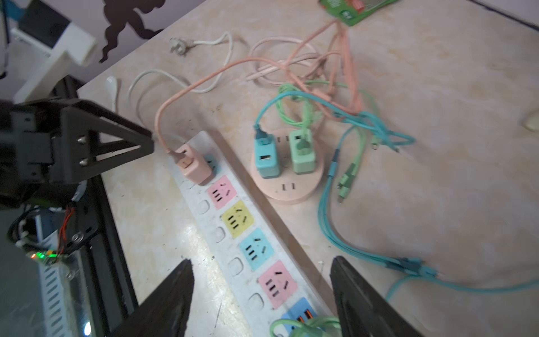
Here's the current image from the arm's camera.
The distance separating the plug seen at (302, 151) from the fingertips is 0.14 m.
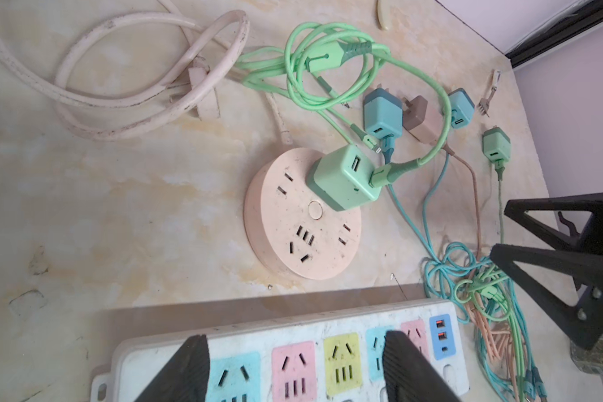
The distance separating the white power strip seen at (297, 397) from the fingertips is 0.13 m.
